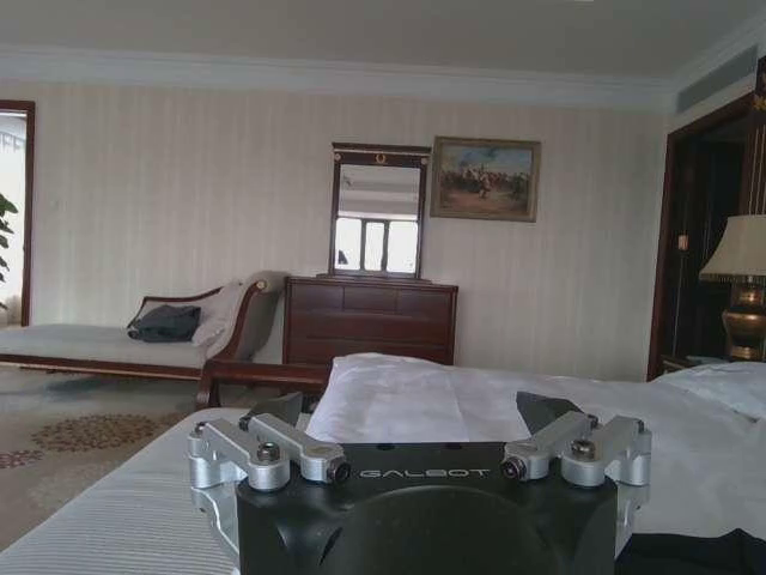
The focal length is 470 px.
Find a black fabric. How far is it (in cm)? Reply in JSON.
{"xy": [165, 324], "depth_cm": 312.4}
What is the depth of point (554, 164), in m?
3.602
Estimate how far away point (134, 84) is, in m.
3.628
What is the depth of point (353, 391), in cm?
127.4
